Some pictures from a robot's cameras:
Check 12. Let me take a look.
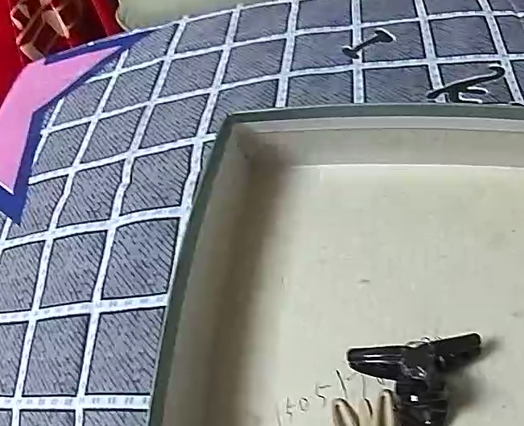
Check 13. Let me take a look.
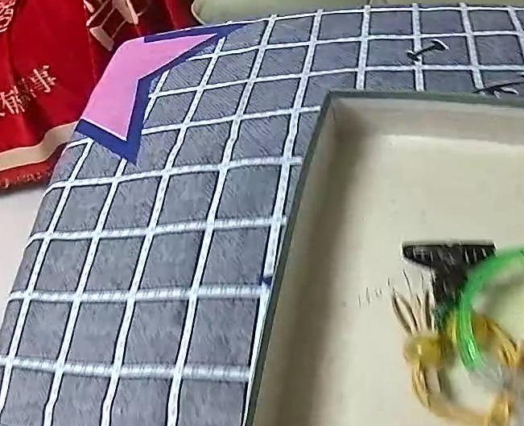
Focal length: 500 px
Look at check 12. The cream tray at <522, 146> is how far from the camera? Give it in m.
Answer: 0.183 m.
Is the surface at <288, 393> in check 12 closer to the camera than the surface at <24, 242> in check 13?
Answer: Yes.
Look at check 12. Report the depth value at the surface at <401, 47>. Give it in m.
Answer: 0.257 m.
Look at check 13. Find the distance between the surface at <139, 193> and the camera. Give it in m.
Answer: 0.279 m.
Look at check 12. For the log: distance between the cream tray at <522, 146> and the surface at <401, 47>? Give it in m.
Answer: 0.102 m.
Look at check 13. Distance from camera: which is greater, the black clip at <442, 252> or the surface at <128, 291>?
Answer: The surface at <128, 291>.
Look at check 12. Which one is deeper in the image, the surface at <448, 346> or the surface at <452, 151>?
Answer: The surface at <452, 151>.
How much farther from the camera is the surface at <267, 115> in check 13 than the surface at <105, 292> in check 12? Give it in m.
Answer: 0.077 m.
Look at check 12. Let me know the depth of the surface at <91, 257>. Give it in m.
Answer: 0.228 m.
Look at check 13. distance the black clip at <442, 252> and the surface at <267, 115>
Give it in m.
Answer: 0.138 m.
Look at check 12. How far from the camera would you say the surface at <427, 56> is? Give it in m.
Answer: 0.249 m.
